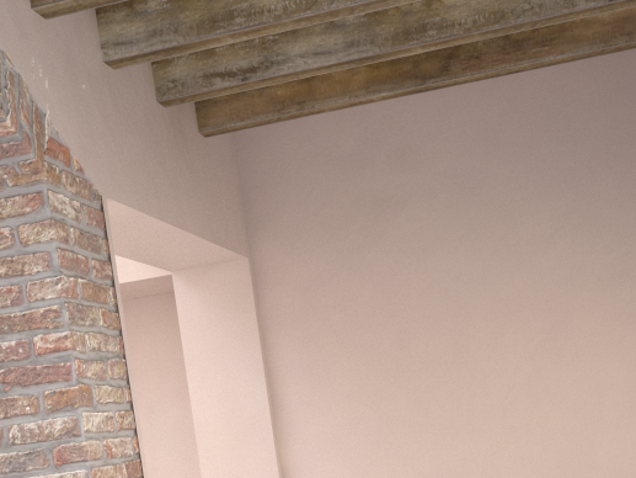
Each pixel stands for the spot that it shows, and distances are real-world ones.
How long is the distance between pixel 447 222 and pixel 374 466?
117 cm

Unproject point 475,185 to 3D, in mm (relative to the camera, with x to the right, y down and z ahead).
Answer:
(716, -227, 5310)

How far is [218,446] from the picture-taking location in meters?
5.31

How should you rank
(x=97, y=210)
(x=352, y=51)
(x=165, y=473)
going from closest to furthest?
(x=97, y=210)
(x=352, y=51)
(x=165, y=473)

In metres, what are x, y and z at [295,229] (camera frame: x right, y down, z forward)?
(-0.11, -0.04, 5.45)

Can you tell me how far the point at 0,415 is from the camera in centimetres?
315

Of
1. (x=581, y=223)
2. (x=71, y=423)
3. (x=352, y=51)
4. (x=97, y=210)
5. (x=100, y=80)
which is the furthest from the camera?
(x=581, y=223)

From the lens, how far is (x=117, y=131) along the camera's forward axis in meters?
3.88

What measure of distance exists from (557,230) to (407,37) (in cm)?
141

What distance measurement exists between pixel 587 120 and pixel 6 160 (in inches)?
115

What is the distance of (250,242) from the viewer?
18.0ft

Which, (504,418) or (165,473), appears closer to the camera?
(504,418)

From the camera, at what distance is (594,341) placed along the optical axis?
5.12 m

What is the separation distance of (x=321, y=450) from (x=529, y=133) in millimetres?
1717

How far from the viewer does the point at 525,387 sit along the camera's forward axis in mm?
5149

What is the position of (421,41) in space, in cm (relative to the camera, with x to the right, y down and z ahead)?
(36, -67, 422)

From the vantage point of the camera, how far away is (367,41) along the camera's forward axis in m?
4.26

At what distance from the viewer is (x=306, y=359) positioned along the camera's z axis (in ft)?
17.6

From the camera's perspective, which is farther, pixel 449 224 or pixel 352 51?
pixel 449 224

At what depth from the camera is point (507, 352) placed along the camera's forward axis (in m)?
5.19

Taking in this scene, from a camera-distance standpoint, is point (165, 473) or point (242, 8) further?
point (165, 473)

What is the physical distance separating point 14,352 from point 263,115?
1993 mm

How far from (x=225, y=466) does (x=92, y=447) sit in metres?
2.23
